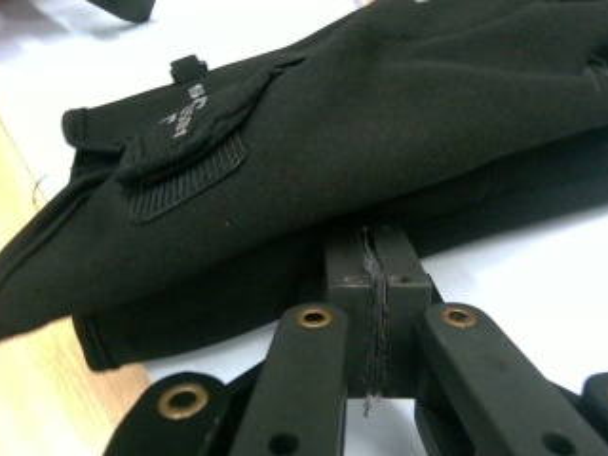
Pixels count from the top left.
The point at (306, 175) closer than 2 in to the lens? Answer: No
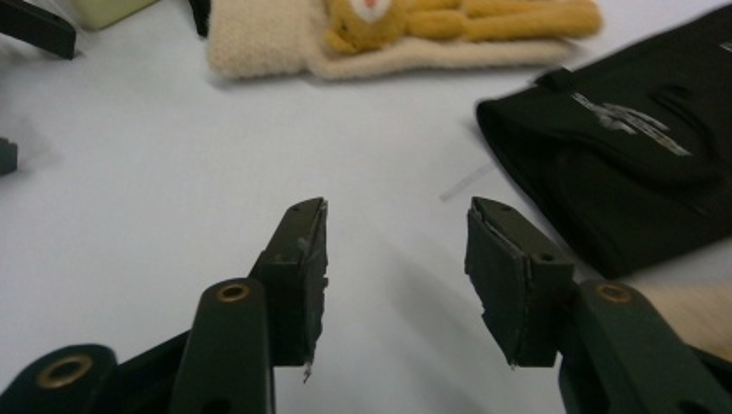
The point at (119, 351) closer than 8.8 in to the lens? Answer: Yes
